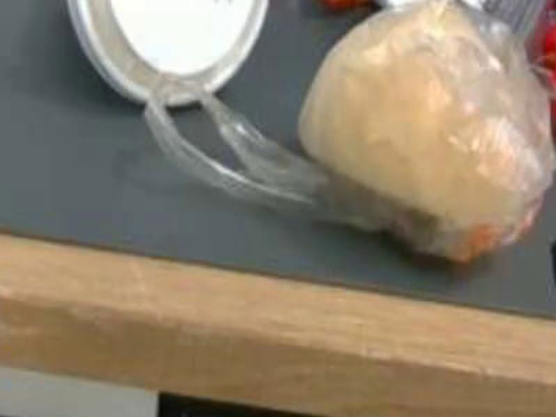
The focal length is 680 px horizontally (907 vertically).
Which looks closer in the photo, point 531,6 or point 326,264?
point 326,264

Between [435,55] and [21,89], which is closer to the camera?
[435,55]

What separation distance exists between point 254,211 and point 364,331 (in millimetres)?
56

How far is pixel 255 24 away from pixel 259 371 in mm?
132

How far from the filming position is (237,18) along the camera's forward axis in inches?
11.23

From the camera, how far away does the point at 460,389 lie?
0.681 feet

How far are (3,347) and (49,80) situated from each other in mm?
125

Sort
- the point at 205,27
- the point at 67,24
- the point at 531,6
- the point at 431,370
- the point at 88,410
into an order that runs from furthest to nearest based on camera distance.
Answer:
the point at 88,410, the point at 531,6, the point at 67,24, the point at 205,27, the point at 431,370

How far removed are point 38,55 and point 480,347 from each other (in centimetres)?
22.0

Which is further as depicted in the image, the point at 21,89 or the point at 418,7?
the point at 21,89

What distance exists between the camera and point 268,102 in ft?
1.043

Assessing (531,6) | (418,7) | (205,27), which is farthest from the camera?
(531,6)

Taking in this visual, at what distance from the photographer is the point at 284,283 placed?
220 millimetres

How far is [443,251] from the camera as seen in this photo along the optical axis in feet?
0.754

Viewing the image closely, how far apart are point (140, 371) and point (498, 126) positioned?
123mm

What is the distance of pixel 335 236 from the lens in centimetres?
24.1

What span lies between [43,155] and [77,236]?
0.045 meters

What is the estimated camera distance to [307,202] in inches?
9.58

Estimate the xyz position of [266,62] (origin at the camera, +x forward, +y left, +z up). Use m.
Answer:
(0.351, 0.007, 0.056)

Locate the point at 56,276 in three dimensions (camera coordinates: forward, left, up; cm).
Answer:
(20.2, 6.8, -1.6)

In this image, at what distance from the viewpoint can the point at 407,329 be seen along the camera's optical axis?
0.214 m

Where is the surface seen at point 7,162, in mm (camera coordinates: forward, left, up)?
(240, 99, 13)

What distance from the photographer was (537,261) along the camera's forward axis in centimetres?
25.7
